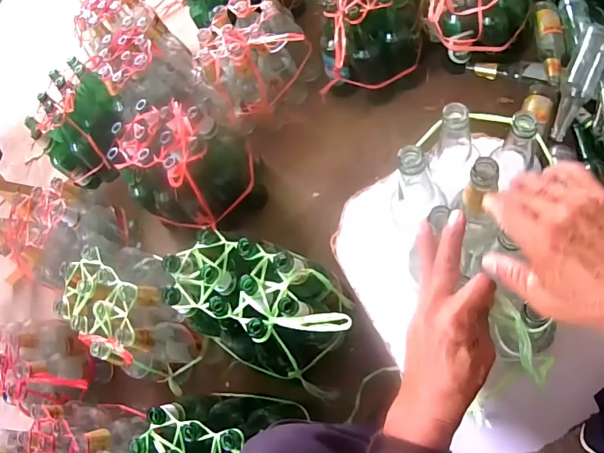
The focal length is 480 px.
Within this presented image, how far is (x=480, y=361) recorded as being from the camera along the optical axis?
35.1cm

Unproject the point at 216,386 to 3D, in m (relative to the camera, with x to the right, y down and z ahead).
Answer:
(-0.174, 0.299, 0.881)

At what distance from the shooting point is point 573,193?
0.294 meters

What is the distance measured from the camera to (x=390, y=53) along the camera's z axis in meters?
0.938

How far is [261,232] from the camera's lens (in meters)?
1.012

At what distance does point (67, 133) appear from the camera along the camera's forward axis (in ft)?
3.522

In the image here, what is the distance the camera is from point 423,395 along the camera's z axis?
1.169ft

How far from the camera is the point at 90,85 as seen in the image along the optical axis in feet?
3.781

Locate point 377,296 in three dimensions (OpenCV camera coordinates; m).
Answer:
(0.106, 0.099, 0.670)

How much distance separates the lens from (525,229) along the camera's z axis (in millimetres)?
294

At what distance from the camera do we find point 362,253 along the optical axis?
705 mm
